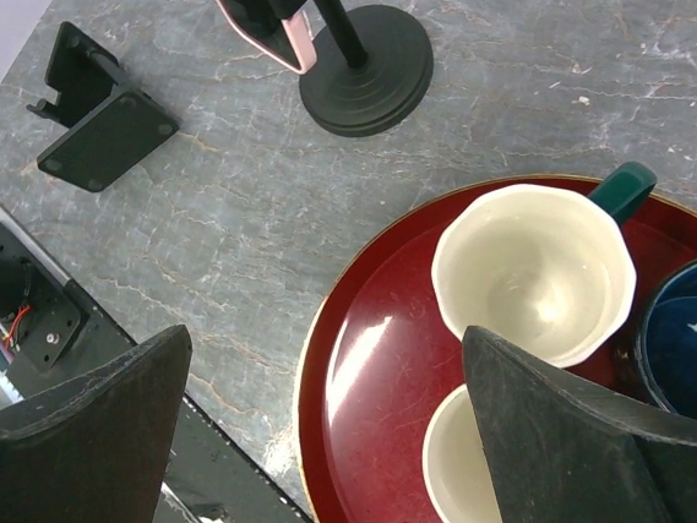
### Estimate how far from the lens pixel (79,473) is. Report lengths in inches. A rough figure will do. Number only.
3

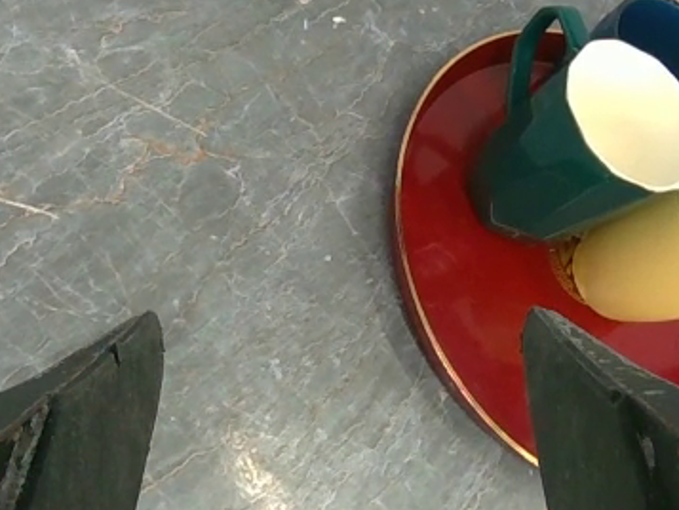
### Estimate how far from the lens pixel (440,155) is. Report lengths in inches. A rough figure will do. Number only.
18

